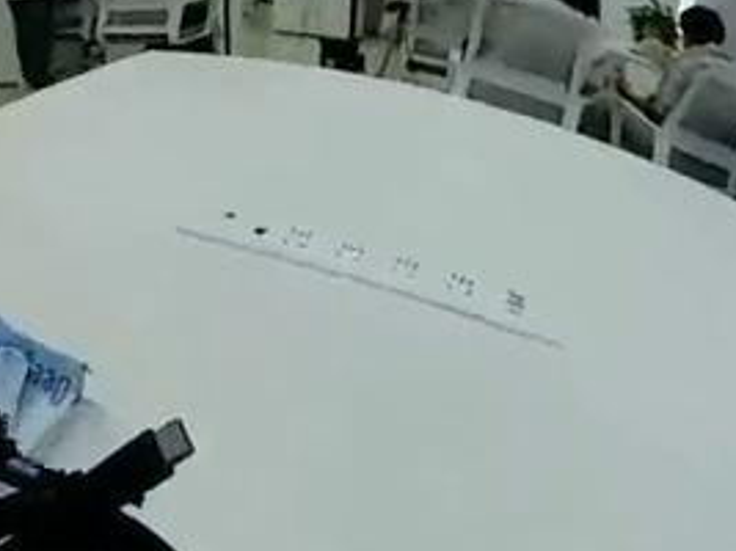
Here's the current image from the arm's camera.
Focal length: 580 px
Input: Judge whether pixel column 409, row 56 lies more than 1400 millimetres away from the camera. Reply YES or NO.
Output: YES
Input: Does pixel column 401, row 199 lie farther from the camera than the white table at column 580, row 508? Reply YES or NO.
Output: YES
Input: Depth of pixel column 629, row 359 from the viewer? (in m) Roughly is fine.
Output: Approx. 0.39 metres
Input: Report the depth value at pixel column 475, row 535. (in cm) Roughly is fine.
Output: Approx. 24 centimetres
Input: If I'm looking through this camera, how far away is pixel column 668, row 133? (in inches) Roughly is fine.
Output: Approx. 80 inches
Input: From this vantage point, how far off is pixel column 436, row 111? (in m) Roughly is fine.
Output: Approx. 0.82 metres
